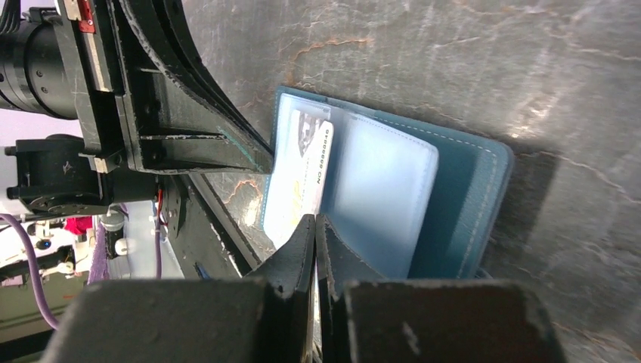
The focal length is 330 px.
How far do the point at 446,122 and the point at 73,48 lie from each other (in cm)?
17.9

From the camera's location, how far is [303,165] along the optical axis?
17.8 centimetres

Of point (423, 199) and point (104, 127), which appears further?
point (104, 127)

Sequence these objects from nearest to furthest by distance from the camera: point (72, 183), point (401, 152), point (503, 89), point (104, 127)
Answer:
point (503, 89)
point (401, 152)
point (104, 127)
point (72, 183)

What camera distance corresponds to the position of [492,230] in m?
0.12

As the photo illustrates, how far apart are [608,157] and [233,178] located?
24.7 centimetres

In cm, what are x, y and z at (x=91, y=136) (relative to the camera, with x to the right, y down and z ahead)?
(-12.7, -2.6, 18.0)

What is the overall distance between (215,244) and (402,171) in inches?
9.63

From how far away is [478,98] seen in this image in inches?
4.56

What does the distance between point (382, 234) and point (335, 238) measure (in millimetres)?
40

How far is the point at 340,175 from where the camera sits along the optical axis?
16.2cm

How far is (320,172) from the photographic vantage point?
16.3 cm

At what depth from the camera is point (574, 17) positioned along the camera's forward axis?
9.3 cm

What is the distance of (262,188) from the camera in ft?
0.80

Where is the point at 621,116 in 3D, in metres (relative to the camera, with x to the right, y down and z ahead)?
(0.081, -0.018, 0.087)

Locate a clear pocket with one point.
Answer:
(298, 181)

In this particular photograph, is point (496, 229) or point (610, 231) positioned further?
point (496, 229)

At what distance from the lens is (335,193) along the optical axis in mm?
167
